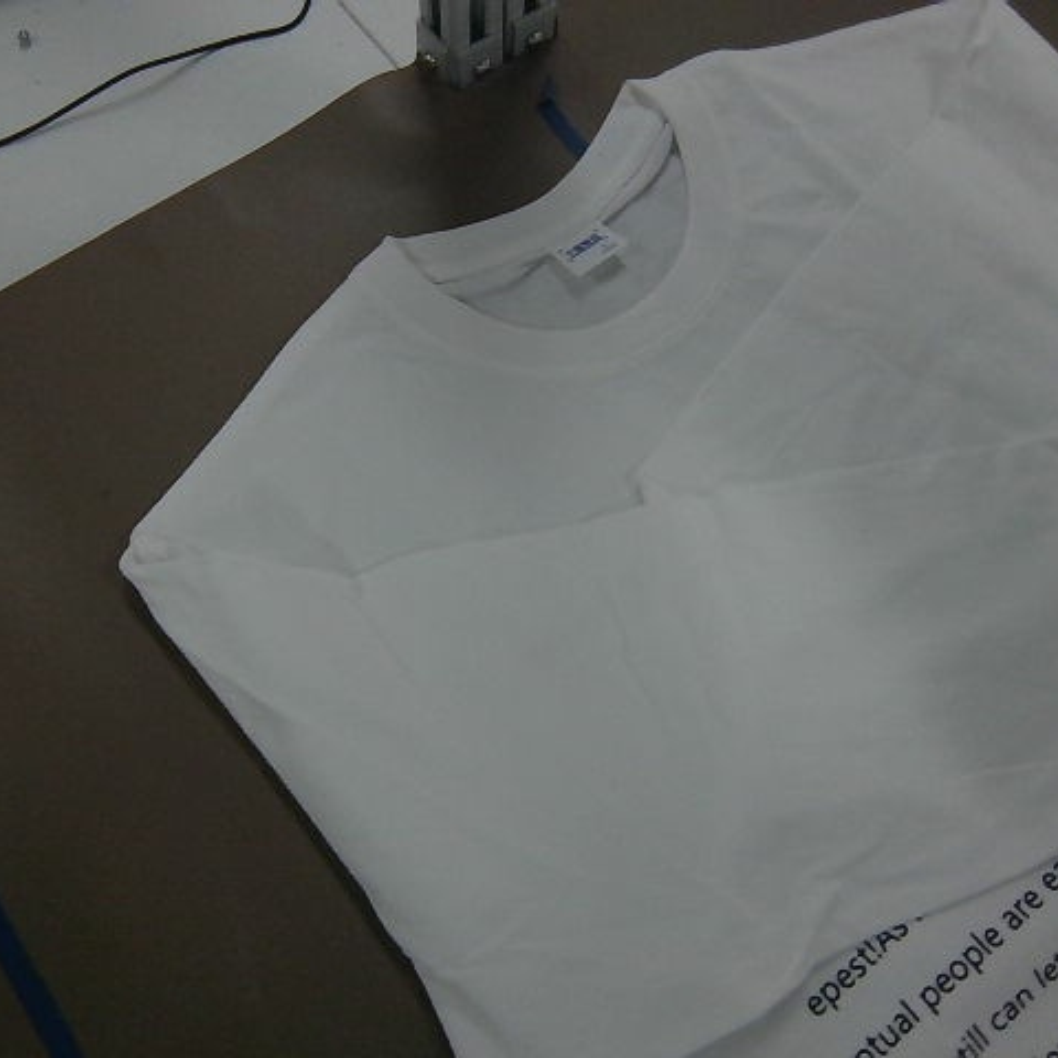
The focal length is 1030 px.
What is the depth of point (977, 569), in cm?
42.3
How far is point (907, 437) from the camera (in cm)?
44.6
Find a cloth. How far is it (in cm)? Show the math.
Position in the image: (693, 607)
Endpoints: (540, 199), (984, 886)
Apparent size = sqrt((984 - 540)^2 + (886 - 199)^2) = 818 px
Actual size ≈ 34.9 cm
Depth = focal length * actual size / apparent size = 1030 * 34.9 / 818 = 43.9 cm
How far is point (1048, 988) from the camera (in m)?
0.369
